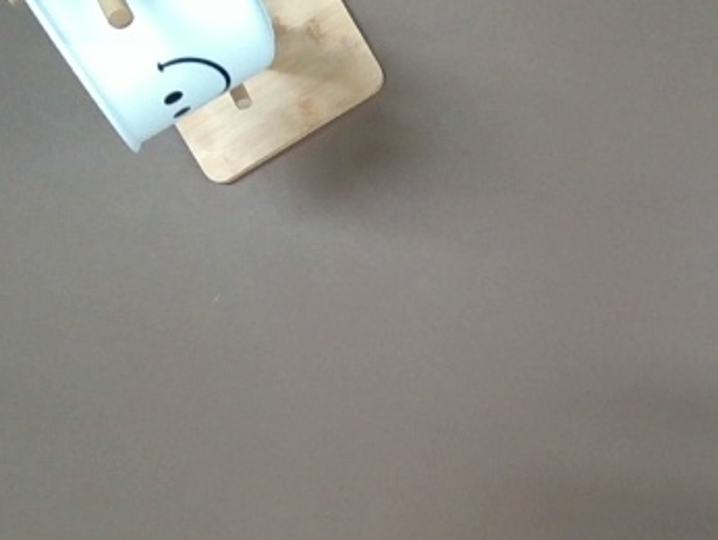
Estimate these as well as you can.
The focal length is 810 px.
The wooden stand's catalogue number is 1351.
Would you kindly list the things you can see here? I can see a white cup, a wooden stand with pegs, and a grey-brown surface.
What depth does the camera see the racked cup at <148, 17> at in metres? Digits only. 0.375
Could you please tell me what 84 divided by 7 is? 84 divided by 7 is 12.
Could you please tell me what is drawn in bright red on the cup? A smiley face, but it's black, not red.
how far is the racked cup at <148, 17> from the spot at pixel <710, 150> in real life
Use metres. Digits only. 0.434
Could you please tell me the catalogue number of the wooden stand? It's 1351.
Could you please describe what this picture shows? A white cup with a black smiley face hangs on a wooden stand that rests on a plain grey-brown surface.
